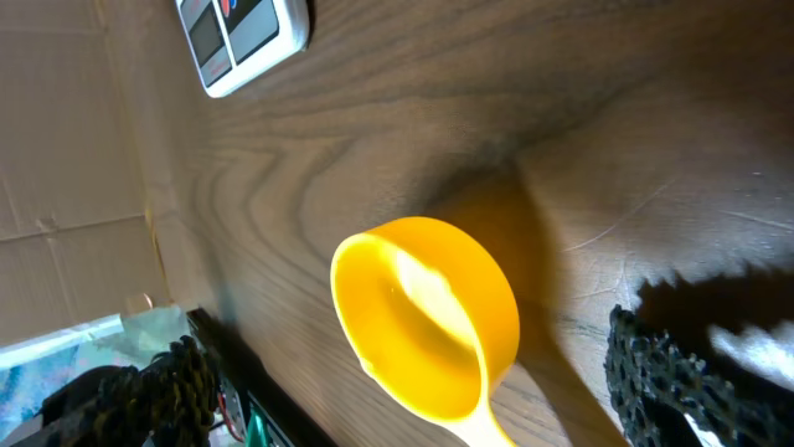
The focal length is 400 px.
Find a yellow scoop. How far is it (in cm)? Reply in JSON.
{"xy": [423, 293], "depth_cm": 14.8}
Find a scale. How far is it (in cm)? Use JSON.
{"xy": [246, 32], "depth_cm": 20.8}
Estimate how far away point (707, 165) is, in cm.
7.9
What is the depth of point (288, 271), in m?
0.278
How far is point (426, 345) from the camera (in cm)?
14.7
